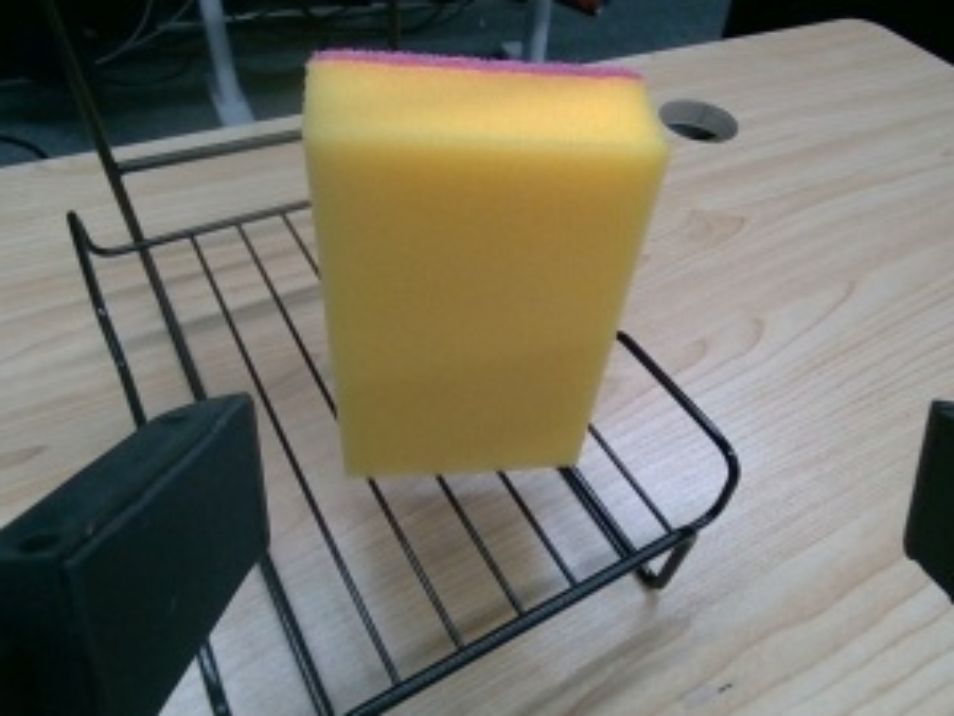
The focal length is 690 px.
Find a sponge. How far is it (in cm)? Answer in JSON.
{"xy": [484, 160], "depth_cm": 13.0}
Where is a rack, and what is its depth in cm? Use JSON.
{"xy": [434, 564], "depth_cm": 22.4}
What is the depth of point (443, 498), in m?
0.240
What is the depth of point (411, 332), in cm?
16.1
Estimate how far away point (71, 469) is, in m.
0.230
